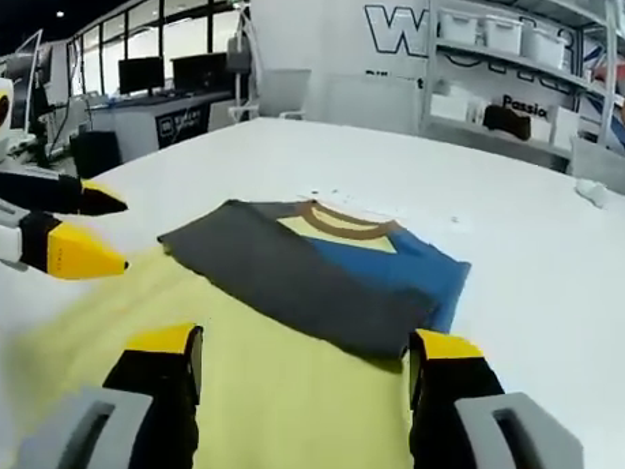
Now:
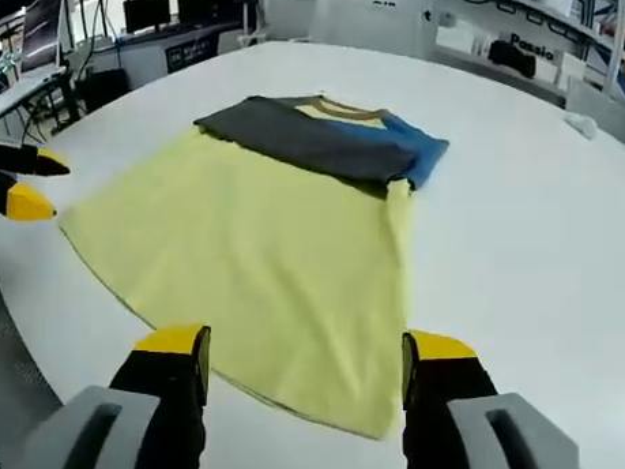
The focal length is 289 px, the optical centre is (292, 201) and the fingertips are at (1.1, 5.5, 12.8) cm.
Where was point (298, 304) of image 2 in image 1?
out of view
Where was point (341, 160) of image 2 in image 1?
[341, 316]
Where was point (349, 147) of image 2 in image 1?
[351, 294]
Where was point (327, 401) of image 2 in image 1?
out of view
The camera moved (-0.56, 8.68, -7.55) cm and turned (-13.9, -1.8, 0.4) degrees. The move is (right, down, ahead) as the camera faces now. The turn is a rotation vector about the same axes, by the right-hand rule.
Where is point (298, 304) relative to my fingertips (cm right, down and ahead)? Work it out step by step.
In image 1: out of view, so can't triangulate
Depth by eye ≈ 19.0 cm
Right of the camera ≈ 0.4 cm
Down from the camera ≈ 7.1 cm
Offset = (right, down, depth) - fingertips = (0.4, 7.1, 19.0) - (1.1, 5.5, 12.8) = (-0.7, 1.6, 6.2) cm
Between the fingers? no
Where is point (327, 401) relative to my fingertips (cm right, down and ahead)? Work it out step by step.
In image 1: out of view, so can't triangulate
Depth by eye ≈ 13.6 cm
Right of the camera ≈ 2.0 cm
Down from the camera ≈ 11.5 cm
Offset = (right, down, depth) - fingertips = (2.0, 11.5, 13.6) - (1.1, 5.5, 12.8) = (0.9, 6.0, 0.8) cm
Between the fingers? no
